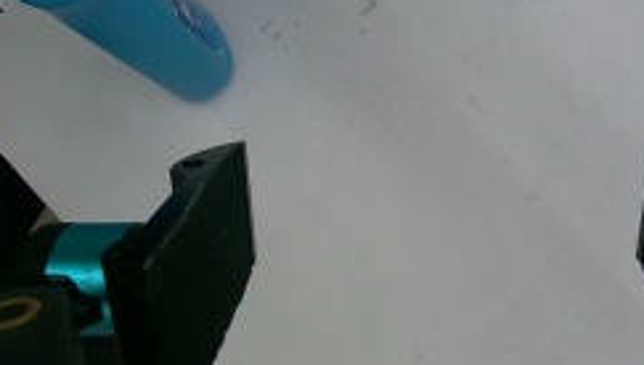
- Please determine how far apart the point at <510, 249> and the point at <573, 83> are. Measure in centimeters. A rough figure will do.
- 11 cm
- What's the distance to the point at <576, 138> from the camera position, in centimeters? A rough figure will do.
- 34 cm
- Estimate the true distance between the point at <75, 247> and the point at <141, 199>. Measure in centimeters. A rough figure will do.
- 32 cm
- Need depth of the point at <75, 247> from the camera. Measure in centimeters. A rough figure will do.
- 8 cm
- Work out how far the point at <64, 112> is from the camera's viewpoint. Measure in centimeters. A rough figure will do.
- 41 cm
- Compute the depth of the point at <510, 249> in camera coordinates. Measure in centimeters. A rough figure will do.
- 34 cm
- What's the camera depth reading for the point at <141, 199>, in centimeters? A rough figure will do.
- 39 cm
- Guess how far the point at <446, 215> is from the lens. Measure in centimeters. A rough figure will do.
- 35 cm
